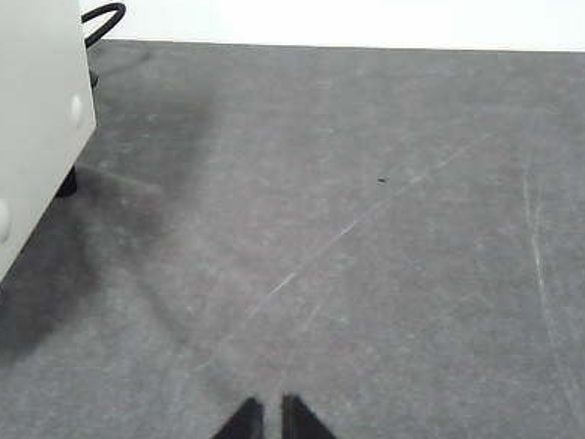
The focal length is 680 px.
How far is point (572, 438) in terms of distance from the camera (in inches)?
10.46

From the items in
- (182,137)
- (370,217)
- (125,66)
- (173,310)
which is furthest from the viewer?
(125,66)

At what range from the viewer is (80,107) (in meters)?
0.387

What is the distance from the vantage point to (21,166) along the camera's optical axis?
30.7cm

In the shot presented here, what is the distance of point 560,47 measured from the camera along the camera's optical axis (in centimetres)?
68.1

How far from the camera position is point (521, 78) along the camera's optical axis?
2.043 feet

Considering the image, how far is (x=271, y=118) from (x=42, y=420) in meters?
0.323

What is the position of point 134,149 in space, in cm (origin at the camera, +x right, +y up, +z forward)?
(-11.0, 4.9, 47.2)

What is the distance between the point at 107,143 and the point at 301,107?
0.525ft

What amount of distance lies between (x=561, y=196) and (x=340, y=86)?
0.227 metres

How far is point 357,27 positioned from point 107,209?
0.374m

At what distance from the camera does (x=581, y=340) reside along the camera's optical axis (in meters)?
0.317

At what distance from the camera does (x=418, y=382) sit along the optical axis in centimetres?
28.8

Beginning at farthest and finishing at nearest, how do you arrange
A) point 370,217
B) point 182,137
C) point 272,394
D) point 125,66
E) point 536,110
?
point 125,66 > point 536,110 > point 182,137 > point 370,217 > point 272,394

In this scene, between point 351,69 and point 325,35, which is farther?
point 325,35

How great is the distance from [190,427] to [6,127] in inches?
5.86

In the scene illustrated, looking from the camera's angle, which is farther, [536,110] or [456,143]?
[536,110]

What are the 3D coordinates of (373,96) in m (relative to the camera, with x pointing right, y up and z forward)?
(0.068, 0.102, 0.576)

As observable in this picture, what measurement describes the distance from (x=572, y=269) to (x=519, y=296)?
4.4 cm

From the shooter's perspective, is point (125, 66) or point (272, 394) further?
point (125, 66)

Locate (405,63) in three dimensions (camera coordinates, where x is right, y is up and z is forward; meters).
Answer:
(0.105, 0.146, 0.650)

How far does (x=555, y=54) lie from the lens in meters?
0.689

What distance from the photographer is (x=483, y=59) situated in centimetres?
67.2
